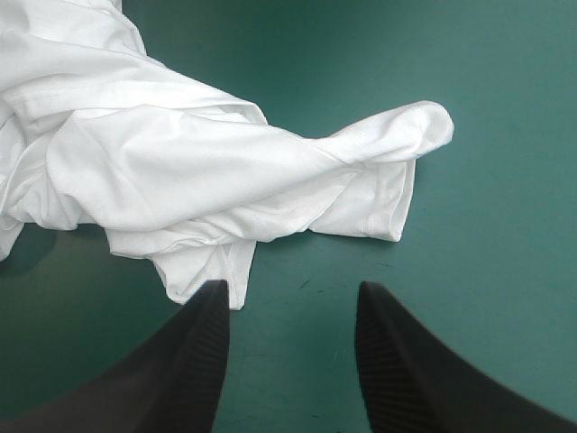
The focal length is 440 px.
sideways move to the cloth seen at <117, 142> = left 0.132 meters
gripper approach distance the cloth seen at <117, 142> = 0.233 meters
